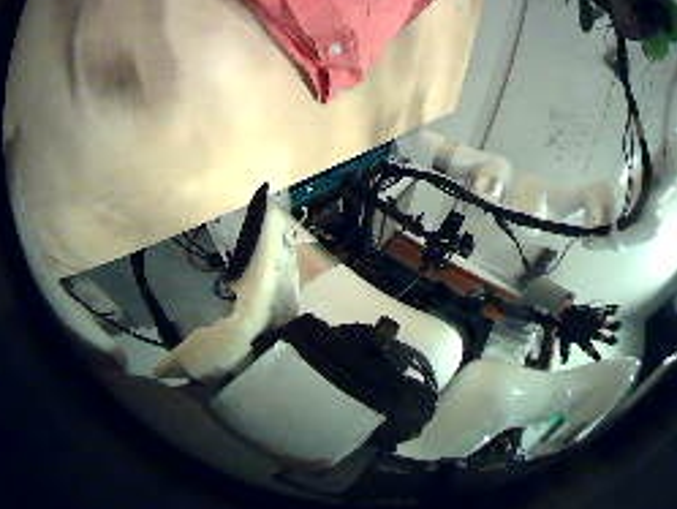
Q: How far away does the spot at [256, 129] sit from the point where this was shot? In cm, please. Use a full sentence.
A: The camera is separated from the spot at [256, 129] by 18.1 cm.
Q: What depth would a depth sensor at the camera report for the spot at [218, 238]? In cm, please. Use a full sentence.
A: In this image, the depth of the spot at [218, 238] is roughly 29.6 cm.
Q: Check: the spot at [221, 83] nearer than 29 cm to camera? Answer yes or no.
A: yes
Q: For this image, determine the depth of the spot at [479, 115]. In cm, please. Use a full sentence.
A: Measured from the camera, the spot at [479, 115] is 83.3 cm away.
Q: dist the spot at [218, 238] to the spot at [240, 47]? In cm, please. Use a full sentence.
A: The vector from the spot at [218, 238] to the spot at [240, 47] has a length of 25.0 cm.
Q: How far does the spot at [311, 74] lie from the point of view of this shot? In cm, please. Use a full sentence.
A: In this image, the depth of the spot at [311, 74] is roughly 14.5 cm.
